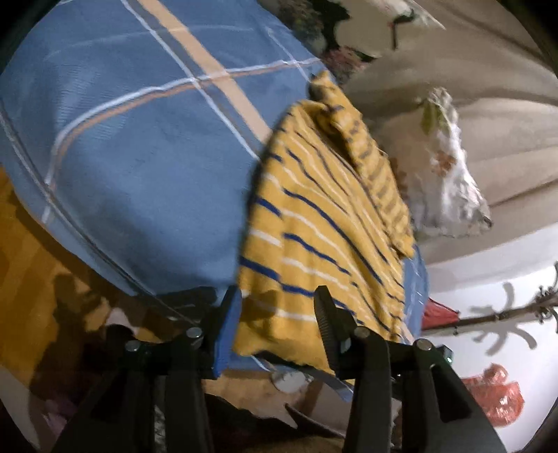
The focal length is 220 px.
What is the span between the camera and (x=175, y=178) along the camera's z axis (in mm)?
98

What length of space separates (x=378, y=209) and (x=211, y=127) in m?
0.284

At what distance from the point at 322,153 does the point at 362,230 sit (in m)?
0.106

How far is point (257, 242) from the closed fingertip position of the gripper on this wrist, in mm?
33

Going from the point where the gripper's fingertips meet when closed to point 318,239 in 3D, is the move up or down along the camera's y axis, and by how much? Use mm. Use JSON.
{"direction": "up", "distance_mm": 31}

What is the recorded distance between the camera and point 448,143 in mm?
357

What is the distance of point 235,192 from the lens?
0.412ft

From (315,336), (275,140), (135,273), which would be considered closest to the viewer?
(135,273)

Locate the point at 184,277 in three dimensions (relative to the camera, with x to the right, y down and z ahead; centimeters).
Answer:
(-4.5, 2.1, 9.5)

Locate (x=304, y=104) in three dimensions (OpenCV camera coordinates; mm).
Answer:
(32, -156, 222)

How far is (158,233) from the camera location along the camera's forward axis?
3.44 inches

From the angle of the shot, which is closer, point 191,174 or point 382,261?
point 191,174

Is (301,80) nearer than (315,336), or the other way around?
(315,336)

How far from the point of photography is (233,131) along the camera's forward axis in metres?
0.136

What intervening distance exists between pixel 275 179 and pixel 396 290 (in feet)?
1.075

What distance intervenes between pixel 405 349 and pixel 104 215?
140 millimetres

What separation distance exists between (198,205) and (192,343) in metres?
0.068

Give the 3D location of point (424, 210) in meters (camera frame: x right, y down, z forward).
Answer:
(0.446, -0.074, 0.538)

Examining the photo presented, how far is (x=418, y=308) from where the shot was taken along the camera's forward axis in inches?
20.85

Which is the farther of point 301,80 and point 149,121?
point 301,80

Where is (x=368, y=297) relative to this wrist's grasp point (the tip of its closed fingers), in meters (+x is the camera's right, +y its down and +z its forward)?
(0.113, 0.043, 0.111)

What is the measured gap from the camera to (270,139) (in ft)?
0.543

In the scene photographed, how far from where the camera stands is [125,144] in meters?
0.079

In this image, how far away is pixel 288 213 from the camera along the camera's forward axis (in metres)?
0.151

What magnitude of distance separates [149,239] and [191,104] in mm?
92

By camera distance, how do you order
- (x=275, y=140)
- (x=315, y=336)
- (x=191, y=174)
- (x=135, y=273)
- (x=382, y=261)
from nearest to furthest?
(x=135, y=273) < (x=191, y=174) < (x=315, y=336) < (x=275, y=140) < (x=382, y=261)

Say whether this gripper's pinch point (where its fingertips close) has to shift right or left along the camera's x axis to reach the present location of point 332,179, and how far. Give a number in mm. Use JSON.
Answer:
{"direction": "right", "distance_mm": 59}
